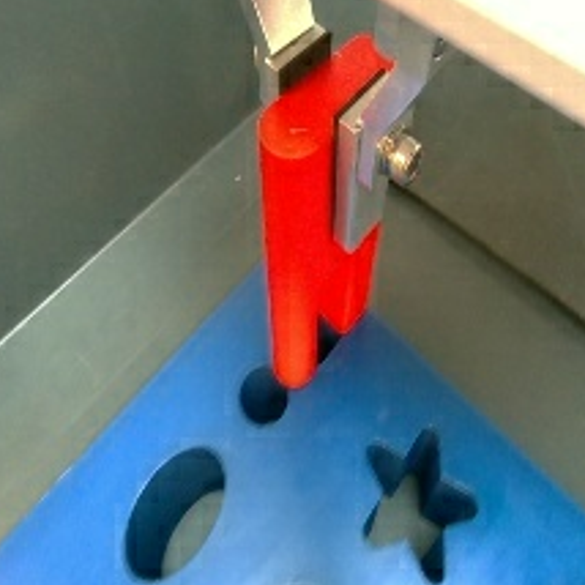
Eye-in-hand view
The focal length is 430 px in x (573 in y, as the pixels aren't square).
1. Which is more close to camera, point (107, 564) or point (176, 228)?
point (107, 564)
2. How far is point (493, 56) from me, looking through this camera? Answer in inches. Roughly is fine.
3
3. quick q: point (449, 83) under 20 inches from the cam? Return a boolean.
true
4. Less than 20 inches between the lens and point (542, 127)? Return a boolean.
true
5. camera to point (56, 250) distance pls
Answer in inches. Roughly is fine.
11
